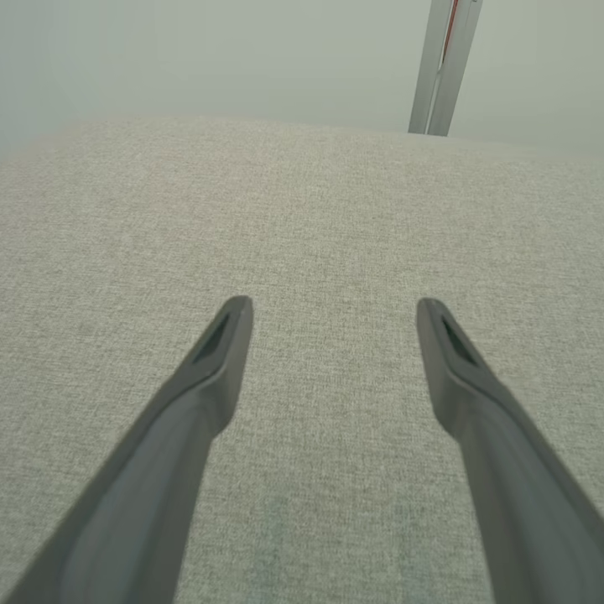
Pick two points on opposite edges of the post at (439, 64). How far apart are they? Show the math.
Actual size: about 7.6 cm
Opposite edges: (420, 61), (464, 70)
Size in pixels = sqrt((464 - 420)^2 + (70 - 61)^2) = 45 px
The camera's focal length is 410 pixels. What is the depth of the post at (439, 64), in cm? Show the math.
Depth = focal length * actual size / size in pixels = 410 * 7.6 / 45 = 69.2 cm
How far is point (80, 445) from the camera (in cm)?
16.6
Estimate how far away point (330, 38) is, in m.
0.674
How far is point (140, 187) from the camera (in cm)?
31.1
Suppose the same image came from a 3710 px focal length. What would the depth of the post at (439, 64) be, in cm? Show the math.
Depth = focal length * actual size / size in pixels = 3710 * 7.6 / 45 = 626.6 cm
